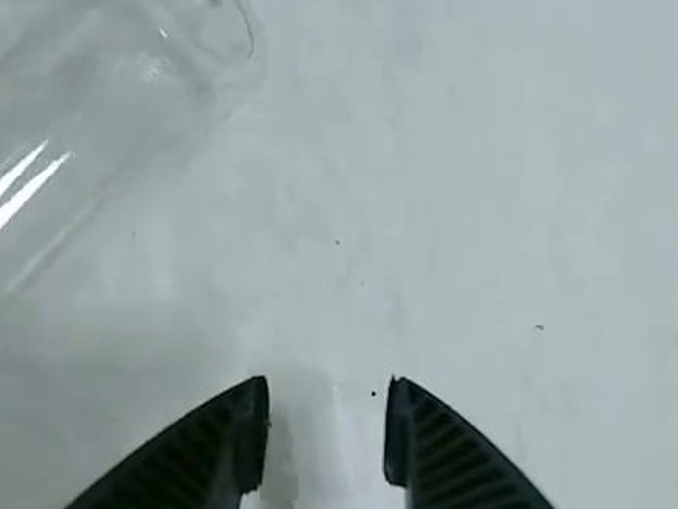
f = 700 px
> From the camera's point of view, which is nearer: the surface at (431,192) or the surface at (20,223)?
The surface at (20,223)
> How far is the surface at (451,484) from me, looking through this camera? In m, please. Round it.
0.10 meters
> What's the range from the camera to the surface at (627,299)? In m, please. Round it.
0.23 meters
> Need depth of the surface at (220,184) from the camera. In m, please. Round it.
0.20 meters
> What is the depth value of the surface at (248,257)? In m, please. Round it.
0.19 meters
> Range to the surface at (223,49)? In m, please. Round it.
0.21 meters
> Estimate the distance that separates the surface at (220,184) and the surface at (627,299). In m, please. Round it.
0.13 meters
